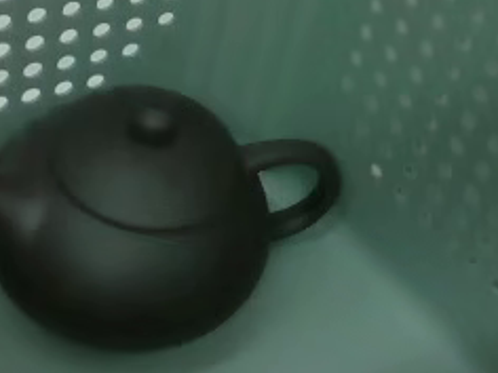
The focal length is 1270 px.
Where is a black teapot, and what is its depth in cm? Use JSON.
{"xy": [127, 220], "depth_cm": 33.4}
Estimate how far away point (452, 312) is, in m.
0.382
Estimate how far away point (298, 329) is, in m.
0.377
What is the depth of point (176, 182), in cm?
33.9
